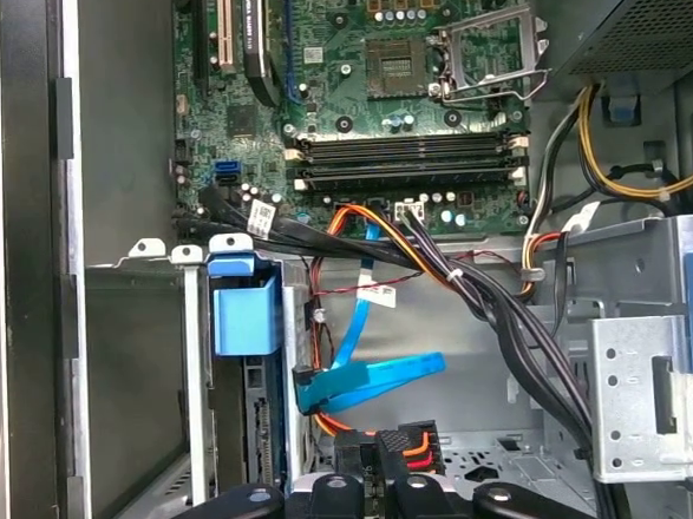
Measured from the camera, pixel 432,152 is 0.32 metres away.
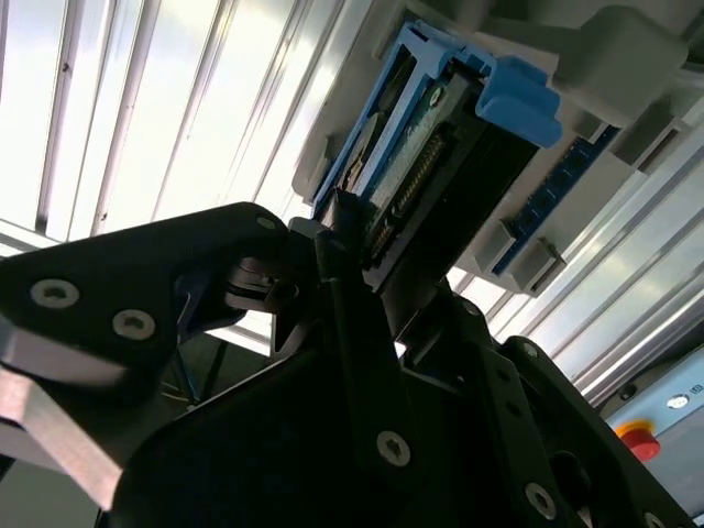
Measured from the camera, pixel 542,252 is 0.32 metres away.
